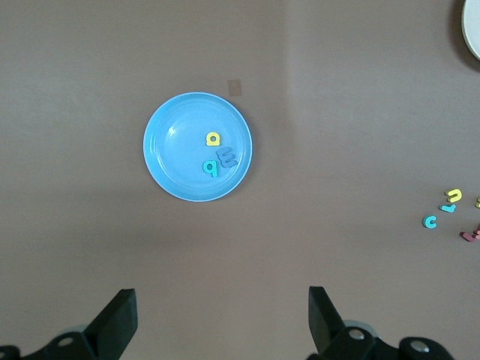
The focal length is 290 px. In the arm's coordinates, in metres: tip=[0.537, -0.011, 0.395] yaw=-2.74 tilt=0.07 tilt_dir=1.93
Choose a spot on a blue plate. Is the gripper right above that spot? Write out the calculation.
Blue plate: pixel (196, 168)
Spot straight below the gripper: (237, 184)
Gap right in the image ≈ -0.078 m
Gap up in the image ≈ 0.031 m
Image right, in the arm's axes = (cos(yaw), sin(yaw)) = (cos(-2.74), sin(-2.74)) = (-0.920, -0.391)
Image up, in the arm's axes = (-sin(yaw), cos(yaw)) = (0.391, -0.920)
Move = gap right × image right + gap up × image up = -0.078 × (-0.920, -0.391) + 0.031 × (0.391, -0.920) = (0.084, 0.002) m
Target = tip + move = (0.537, -0.011) + (0.084, 0.002) = (0.621, -0.009) m
Distance to move = √(0.084² + 0.002²) = 0.084 m
Lined up (within 0.02 m)? 0.084 ≥ 0.02, so no
